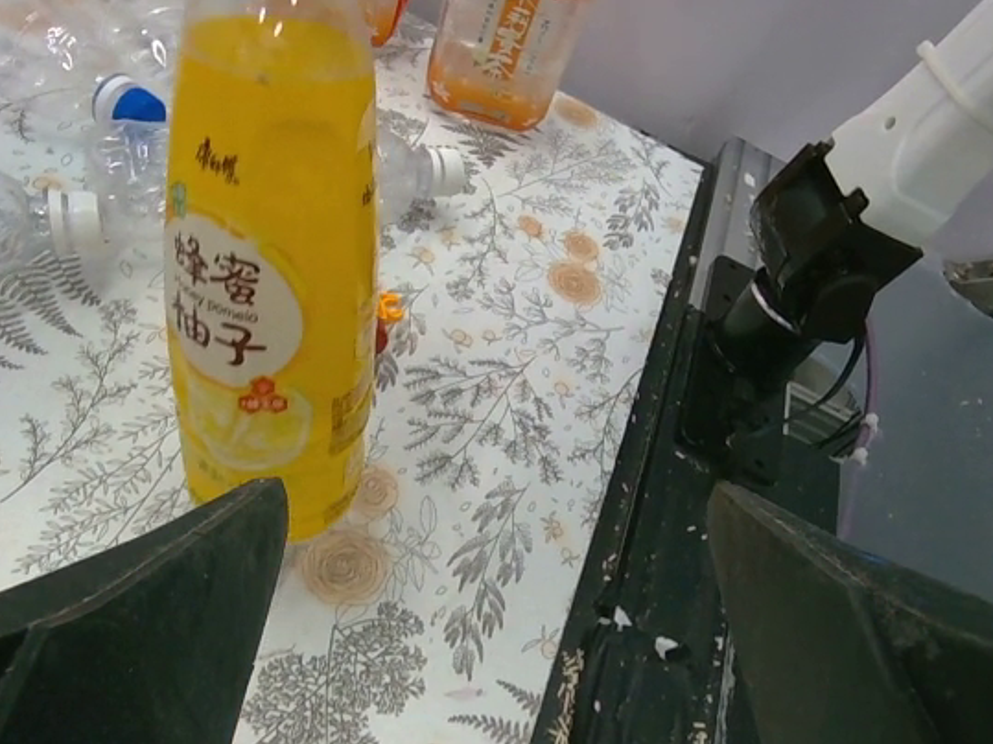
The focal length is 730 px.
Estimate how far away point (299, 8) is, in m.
0.168
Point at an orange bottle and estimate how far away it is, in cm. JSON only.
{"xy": [513, 17], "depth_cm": 49.1}
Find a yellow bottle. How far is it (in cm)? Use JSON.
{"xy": [271, 192], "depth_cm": 18.2}
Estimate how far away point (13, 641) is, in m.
0.069
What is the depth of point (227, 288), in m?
0.198
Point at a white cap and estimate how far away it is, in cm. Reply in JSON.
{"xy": [448, 161], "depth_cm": 45.7}
